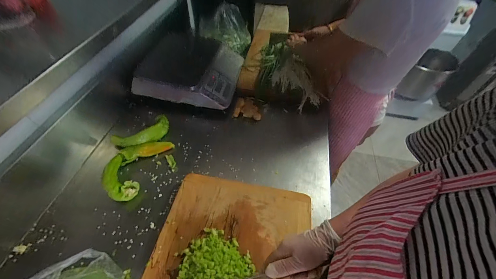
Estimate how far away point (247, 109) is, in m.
0.778
